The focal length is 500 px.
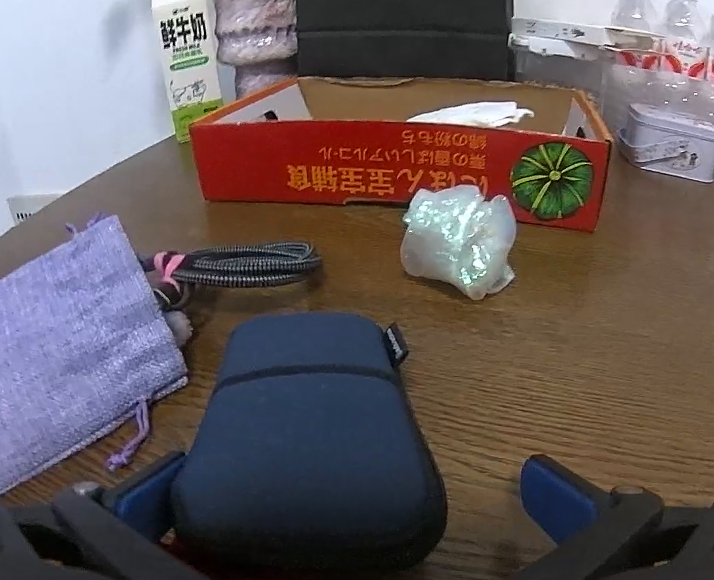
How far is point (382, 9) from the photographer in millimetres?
511

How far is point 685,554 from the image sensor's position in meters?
0.057

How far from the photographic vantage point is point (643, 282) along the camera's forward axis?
0.280 metres

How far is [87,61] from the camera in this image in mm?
811

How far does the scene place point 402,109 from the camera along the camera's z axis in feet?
1.805

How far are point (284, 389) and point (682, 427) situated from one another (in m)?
0.172

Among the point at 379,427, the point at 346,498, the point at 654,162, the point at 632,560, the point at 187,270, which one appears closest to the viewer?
the point at 632,560

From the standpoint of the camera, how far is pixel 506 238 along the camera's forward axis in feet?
0.844

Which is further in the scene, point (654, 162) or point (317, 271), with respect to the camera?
point (654, 162)

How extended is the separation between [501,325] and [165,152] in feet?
1.677

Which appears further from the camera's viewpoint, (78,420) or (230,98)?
(230,98)

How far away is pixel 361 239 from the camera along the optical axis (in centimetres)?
33.9

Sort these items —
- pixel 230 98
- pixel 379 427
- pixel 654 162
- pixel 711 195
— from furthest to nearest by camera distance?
1. pixel 230 98
2. pixel 654 162
3. pixel 711 195
4. pixel 379 427

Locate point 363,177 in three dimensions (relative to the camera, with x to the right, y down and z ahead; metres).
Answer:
(0.004, -0.084, 0.369)

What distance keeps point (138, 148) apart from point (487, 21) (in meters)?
0.687

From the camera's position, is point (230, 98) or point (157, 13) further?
point (230, 98)

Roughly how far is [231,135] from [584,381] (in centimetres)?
31.0

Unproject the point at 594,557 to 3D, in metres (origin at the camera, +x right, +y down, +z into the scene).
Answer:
(0.036, 0.039, 0.062)

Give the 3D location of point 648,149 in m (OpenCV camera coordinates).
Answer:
(0.307, -0.156, 0.453)

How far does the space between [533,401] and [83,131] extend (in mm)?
1031

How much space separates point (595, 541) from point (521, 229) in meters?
0.299

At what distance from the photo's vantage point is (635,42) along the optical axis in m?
0.414

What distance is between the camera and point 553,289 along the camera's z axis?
277mm
